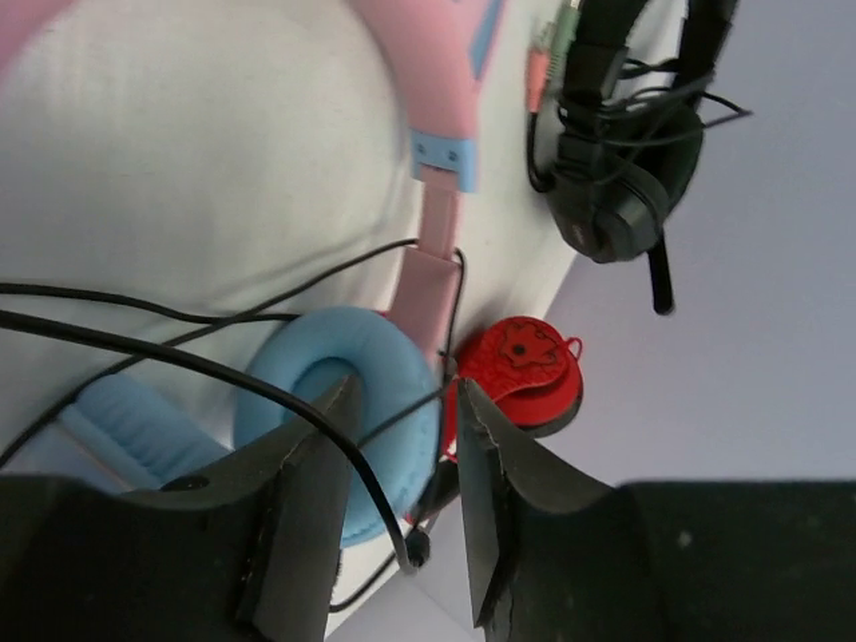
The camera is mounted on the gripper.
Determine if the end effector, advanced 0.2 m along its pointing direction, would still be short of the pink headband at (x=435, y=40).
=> No.
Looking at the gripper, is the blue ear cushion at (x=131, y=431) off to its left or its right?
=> Left.
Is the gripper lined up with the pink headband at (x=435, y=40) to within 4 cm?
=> No.
